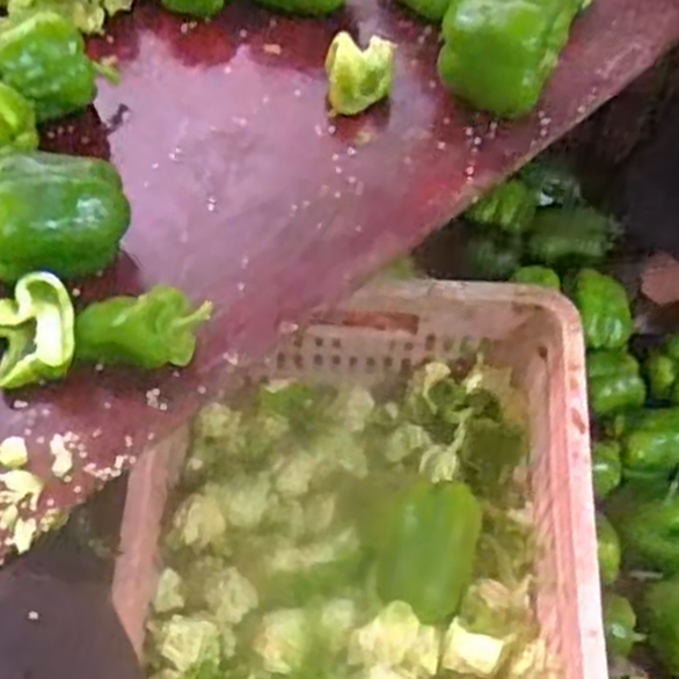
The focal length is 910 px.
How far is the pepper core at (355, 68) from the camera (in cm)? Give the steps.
Opposite edges: (345, 31), (345, 117)
Actual span: about 6.9 cm
Apparent span = 117 - 31 = 86 px
Depth = focal length * actual span / apparent span = 910 * 6.9 / 86 = 73.0 cm
